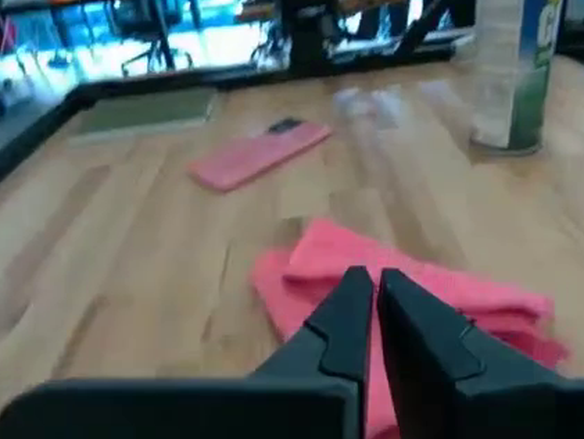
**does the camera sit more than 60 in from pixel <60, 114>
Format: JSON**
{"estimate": false}

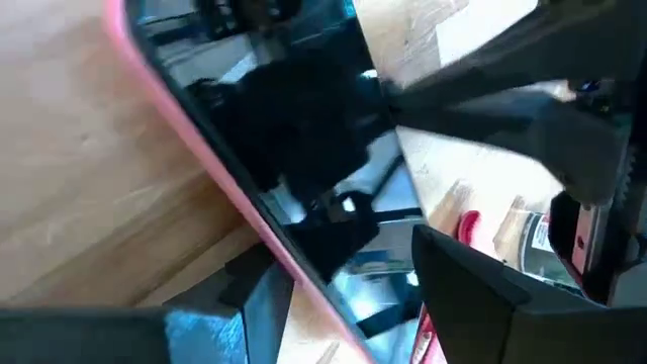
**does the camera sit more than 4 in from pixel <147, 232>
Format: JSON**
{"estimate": false}

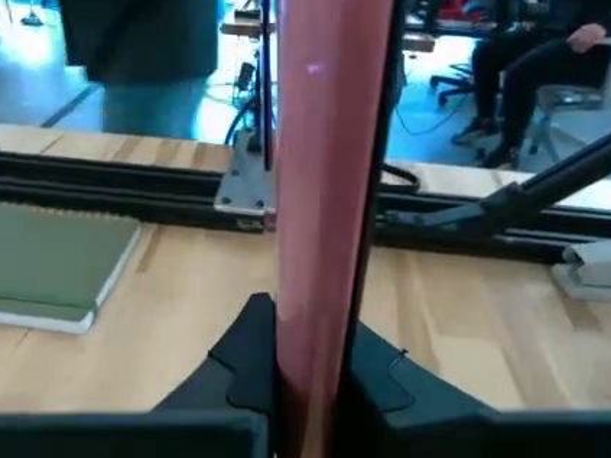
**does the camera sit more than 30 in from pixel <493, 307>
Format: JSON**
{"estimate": false}

